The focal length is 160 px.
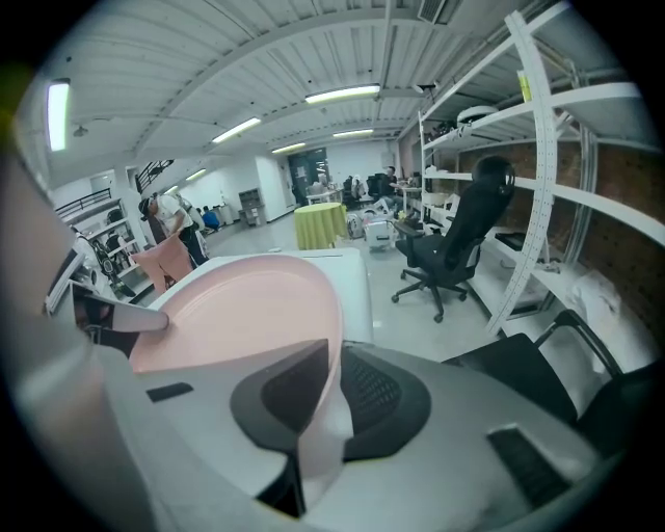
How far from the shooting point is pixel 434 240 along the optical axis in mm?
1253

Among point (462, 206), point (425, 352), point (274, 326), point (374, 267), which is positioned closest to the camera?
point (274, 326)

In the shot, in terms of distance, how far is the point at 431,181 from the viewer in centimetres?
250.3

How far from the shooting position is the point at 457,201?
1381 millimetres

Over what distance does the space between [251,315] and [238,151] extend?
20.475 feet

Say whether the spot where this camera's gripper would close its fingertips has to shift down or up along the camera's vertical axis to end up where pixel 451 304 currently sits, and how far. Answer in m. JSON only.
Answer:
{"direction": "down", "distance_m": 0.324}

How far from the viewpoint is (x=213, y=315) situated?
15.6cm

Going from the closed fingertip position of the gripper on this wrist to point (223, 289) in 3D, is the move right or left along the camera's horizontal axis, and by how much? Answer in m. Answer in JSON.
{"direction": "left", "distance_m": 0.136}

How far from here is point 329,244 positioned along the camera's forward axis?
197.5 cm

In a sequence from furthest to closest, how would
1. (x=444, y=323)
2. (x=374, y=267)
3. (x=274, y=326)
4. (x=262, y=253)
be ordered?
(x=262, y=253) → (x=374, y=267) → (x=444, y=323) → (x=274, y=326)

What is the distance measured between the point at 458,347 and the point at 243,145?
6.622 metres

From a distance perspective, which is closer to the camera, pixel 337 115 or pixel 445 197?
pixel 445 197

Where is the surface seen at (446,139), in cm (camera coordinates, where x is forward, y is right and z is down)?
(118.1, 119.6, -128.8)

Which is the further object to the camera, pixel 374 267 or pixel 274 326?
pixel 374 267

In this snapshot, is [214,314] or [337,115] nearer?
[214,314]

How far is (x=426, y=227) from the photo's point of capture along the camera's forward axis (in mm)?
2060

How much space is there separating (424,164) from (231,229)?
5686 millimetres

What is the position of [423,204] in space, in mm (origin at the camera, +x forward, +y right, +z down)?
(2232, 1457, -929)

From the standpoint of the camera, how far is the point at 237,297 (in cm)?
17.5

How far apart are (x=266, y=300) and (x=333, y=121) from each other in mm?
5576

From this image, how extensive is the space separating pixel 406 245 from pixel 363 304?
0.992 metres

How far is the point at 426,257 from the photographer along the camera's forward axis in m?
1.028

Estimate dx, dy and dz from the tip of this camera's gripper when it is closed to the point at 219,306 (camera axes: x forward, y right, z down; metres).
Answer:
(0.058, -0.131, 0.001)

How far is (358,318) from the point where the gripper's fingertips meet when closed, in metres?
0.136

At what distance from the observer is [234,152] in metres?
4.120

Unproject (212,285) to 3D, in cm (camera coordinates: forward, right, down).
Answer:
(17.9, -16.0, 3.1)

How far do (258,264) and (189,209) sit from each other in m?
2.776
